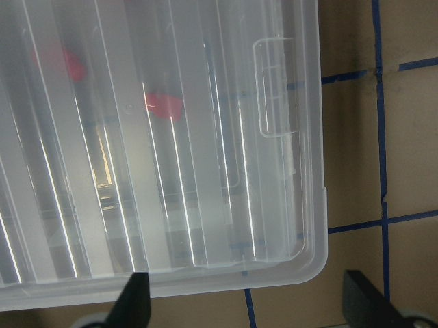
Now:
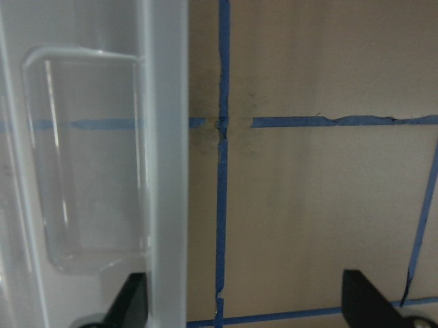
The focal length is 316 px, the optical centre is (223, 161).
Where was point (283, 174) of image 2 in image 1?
[424, 102]
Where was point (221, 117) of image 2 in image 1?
[377, 67]
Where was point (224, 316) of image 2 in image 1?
[389, 216]
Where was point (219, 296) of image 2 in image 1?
[383, 200]
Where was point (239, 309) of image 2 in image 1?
[399, 210]
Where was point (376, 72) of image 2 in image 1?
out of view
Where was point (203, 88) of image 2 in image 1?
[364, 50]
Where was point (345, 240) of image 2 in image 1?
out of view
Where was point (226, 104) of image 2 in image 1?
[380, 58]
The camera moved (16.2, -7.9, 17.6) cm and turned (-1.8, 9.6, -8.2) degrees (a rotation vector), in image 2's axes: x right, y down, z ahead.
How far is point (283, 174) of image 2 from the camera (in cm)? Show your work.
Same point in image 1: (424, 102)
Lens distortion: small
Corrected for the turn = (424, 102) rotated by (1.8, -9.6, 8.2) degrees = (363, 121)
Shift in x = 363 - 283 = 80 px
Pixels from centre = 363 - 223 = 140 px
Depth = (focal length · move right - pixels from centre · move ahead) / shift = (316 · 16.2 - 140 · 17.6) / 80 = (5119.2 - 2464) / 80 = 2655.2 / 80 = 33.2 cm
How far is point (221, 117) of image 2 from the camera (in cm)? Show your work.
Same point in image 1: (377, 67)
Lens distortion: small
Corrected for the turn = (377, 67) rotated by (1.8, -9.6, 8.2) degrees = (329, 81)
Shift in x = 329 - 221 = 108 px
Pixels from centre = 329 - 223 = 106 px
Depth = (focal length · move right - pixels from centre · move ahead) / shift = (316 · 16.2 - 106 · 17.6) / 108 = (5119.2 - 1865.6) / 108 = 3253.6 / 108 = 30.1 cm
